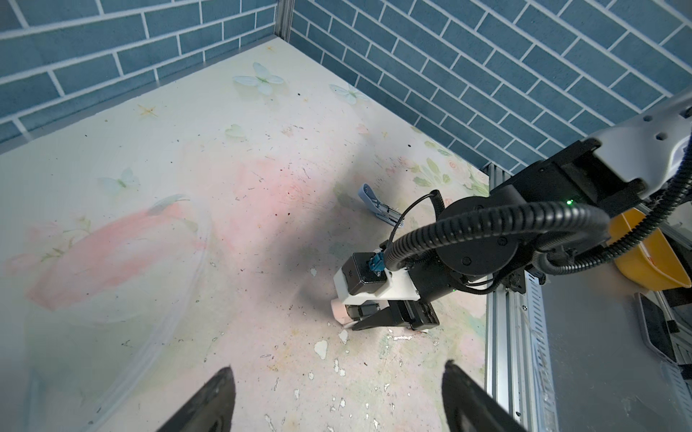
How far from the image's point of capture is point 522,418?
0.359 m

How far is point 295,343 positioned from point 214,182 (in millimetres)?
257

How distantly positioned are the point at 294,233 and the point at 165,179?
0.199 metres

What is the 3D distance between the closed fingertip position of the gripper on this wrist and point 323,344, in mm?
236

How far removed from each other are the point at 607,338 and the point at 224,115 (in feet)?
2.919

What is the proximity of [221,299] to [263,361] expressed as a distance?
0.086m

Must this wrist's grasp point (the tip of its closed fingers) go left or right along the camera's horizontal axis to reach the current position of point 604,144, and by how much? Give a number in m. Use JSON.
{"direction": "right", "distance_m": 0.205}

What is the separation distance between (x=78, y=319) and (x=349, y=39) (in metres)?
0.776

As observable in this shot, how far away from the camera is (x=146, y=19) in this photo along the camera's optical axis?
39.5 centimetres

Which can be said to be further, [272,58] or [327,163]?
[272,58]

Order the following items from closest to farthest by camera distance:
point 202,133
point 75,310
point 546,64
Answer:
1. point 75,310
2. point 202,133
3. point 546,64

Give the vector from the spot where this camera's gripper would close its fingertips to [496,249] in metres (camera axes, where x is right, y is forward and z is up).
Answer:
(0.113, 0.076, 0.041)

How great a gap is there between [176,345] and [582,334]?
2.359ft

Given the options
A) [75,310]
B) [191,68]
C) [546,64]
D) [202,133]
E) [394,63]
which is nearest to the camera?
[75,310]

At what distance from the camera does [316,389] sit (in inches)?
11.33

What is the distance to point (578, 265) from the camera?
0.195 m

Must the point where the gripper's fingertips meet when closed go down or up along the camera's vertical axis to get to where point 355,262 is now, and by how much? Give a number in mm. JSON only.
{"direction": "up", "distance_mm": 28}

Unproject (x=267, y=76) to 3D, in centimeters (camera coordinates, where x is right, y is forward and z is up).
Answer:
(-16.3, 56.5, 34.7)

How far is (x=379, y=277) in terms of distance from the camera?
8.55 inches

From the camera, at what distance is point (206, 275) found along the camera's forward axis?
1.009 ft

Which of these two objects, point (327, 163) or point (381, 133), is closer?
point (327, 163)

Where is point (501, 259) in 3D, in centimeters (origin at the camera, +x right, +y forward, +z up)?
(11.4, 16.8, -1.5)

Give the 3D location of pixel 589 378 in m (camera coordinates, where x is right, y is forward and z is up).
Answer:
(0.462, 0.441, -0.243)

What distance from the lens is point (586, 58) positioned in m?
0.503

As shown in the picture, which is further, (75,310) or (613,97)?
(613,97)

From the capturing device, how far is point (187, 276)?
300mm

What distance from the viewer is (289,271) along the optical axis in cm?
34.7
